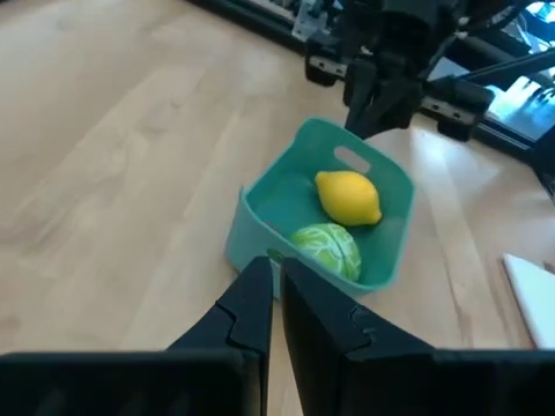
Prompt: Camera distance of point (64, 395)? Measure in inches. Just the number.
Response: 1.3

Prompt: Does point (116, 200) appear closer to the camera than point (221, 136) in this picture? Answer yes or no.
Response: Yes

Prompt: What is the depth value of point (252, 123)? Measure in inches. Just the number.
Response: 14.9

